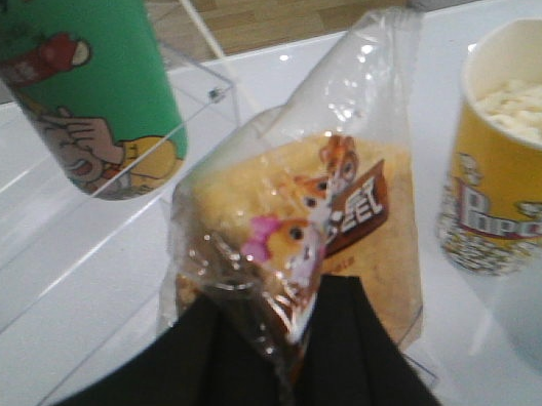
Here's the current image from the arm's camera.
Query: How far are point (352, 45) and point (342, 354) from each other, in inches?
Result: approx. 3.4 in
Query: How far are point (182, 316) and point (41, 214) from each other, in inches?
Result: approx. 18.8 in
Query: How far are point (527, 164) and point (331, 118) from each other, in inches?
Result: approx. 8.2 in
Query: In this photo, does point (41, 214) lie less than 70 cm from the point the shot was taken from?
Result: yes
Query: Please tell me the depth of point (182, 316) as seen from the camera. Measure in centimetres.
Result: approx. 9.2 cm
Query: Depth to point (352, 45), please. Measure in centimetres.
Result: approx. 13.6 cm
